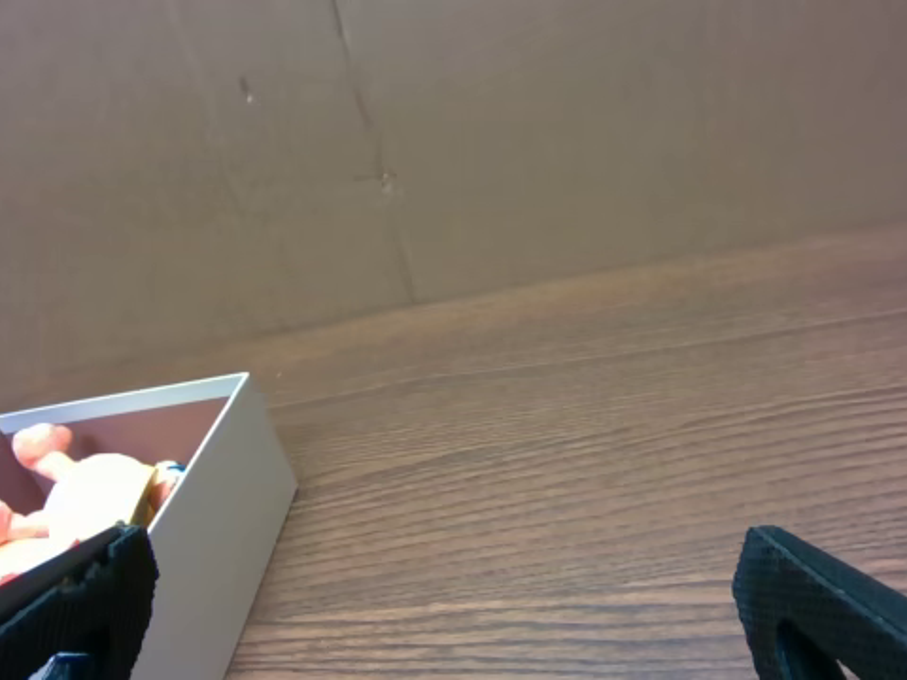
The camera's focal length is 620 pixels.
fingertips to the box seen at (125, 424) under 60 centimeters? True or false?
true
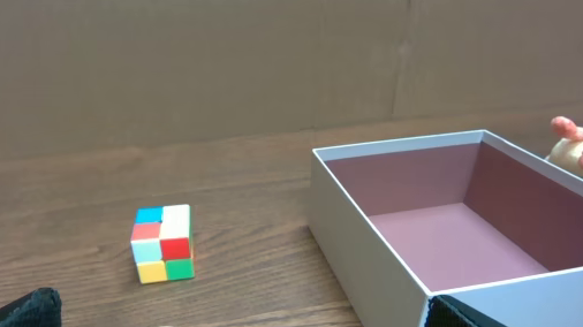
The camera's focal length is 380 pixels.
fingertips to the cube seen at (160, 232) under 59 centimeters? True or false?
true
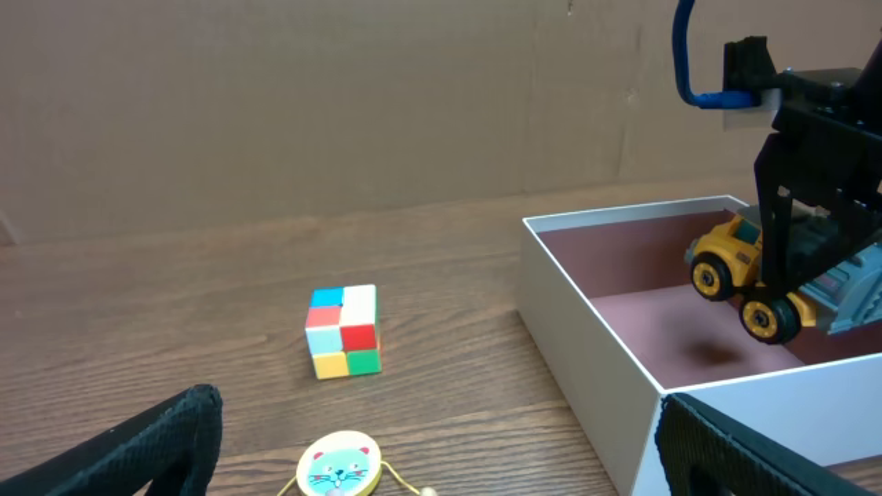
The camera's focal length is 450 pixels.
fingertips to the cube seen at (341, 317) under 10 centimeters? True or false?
false
